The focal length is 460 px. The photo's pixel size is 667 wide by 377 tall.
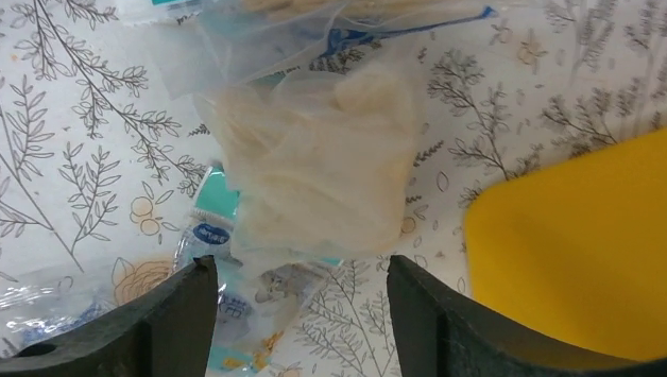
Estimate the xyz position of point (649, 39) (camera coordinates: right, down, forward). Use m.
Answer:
(0.143, -0.067, 0.219)

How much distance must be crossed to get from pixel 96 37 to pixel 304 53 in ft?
0.251

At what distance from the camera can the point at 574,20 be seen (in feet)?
0.677

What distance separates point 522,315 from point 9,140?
20.9cm

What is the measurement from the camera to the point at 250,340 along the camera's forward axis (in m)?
0.214

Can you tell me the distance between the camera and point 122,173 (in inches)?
7.35

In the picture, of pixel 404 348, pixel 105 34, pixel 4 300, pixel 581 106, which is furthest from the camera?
pixel 581 106

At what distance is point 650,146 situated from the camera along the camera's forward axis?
0.225 metres

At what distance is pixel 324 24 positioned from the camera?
0.172 m

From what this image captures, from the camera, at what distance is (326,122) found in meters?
0.158

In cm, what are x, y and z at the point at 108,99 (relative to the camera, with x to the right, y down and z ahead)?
(-8.7, -3.5, 17.4)

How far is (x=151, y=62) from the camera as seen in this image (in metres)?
0.172

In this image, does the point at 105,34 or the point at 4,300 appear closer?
the point at 105,34

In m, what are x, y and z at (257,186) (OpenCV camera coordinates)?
(-0.028, -0.001, 0.165)

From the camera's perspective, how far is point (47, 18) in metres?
0.158

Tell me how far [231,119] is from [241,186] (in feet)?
0.081

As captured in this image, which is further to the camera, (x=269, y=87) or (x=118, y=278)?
(x=118, y=278)

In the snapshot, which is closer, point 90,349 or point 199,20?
point 90,349

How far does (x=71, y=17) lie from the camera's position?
16.0cm

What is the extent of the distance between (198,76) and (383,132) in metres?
0.076

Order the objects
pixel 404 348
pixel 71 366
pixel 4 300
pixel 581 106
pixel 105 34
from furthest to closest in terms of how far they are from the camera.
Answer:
pixel 581 106
pixel 4 300
pixel 105 34
pixel 404 348
pixel 71 366

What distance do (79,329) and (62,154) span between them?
118 millimetres

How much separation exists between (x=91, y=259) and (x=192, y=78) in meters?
0.095
